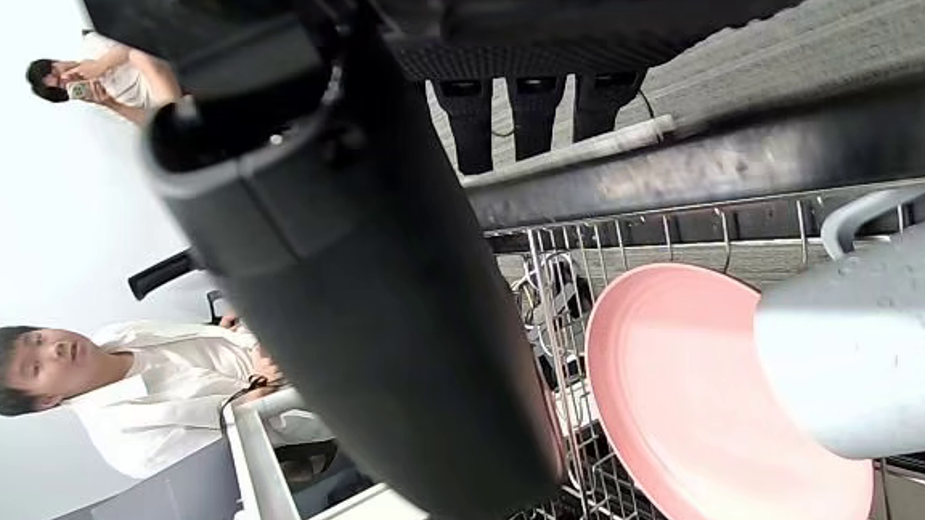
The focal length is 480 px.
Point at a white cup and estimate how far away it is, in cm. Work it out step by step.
Position in the image: (887, 345)
Endpoints: (882, 244), (923, 447)
Span in pixels = √((923 - 882)² + (447 - 244)²) = 207 px
Physical span ≈ 6.9 cm
Depth = focal length · physical span / span in pixels = 480 · 6.9 / 207 = 16.0 cm
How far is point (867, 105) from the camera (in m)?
0.120
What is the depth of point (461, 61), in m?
0.072
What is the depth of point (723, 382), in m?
0.316
